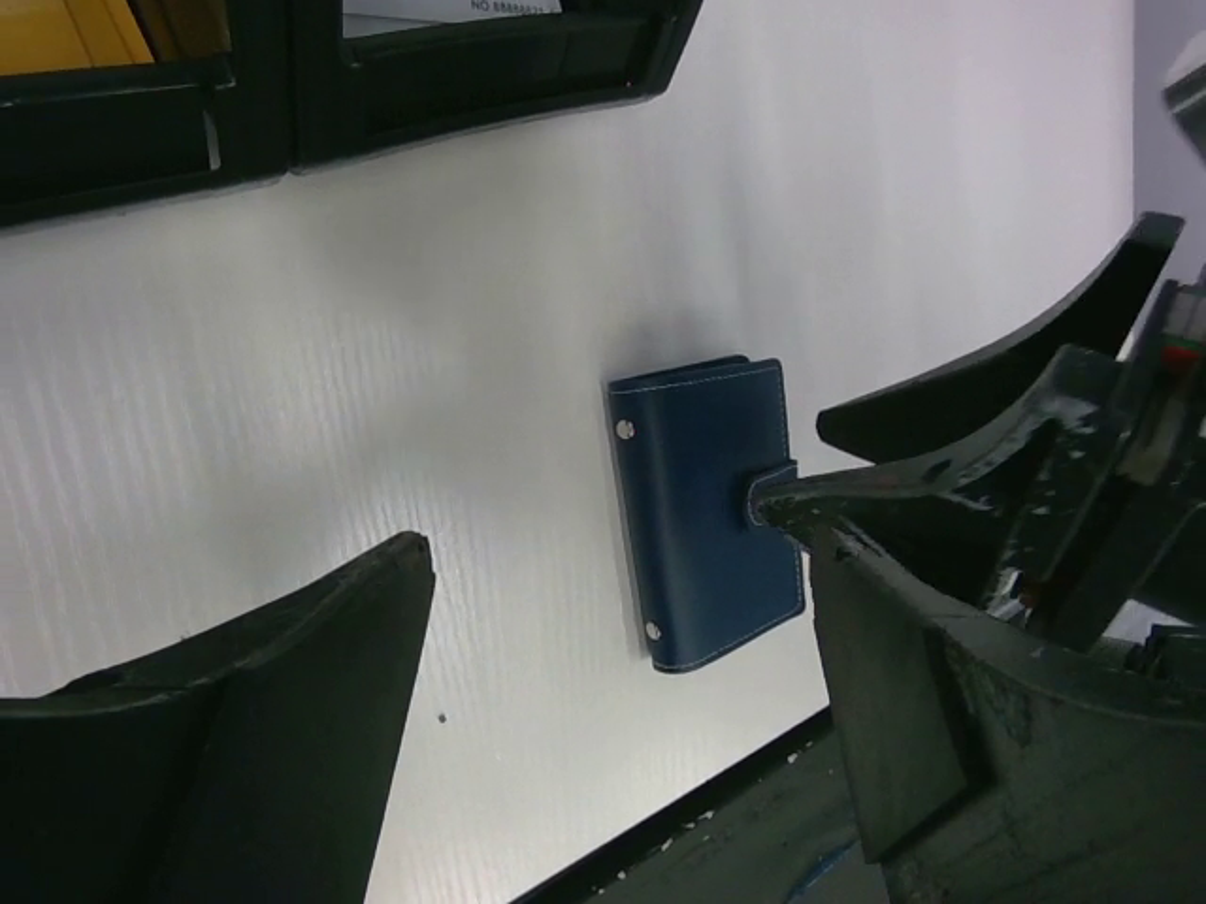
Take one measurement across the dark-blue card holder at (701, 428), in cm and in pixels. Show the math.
Physical size ≈ 10.7 cm
Opposite edges: (691, 366), (733, 648)
Size in pixels = √((733 − 691)² + (648 − 366)²) = 285 px
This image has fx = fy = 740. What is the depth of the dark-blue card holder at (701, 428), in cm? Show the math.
Depth = focal length × physical size ÷ size in pixels = 740 × 10.7 ÷ 285 = 27.8 cm
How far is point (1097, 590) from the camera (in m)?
0.172
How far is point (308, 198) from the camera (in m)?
0.190
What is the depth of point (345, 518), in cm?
20.0
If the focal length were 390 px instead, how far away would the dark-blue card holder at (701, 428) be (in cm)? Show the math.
Depth = focal length × physical size ÷ size in pixels = 390 × 10.7 ÷ 285 = 14.6 cm
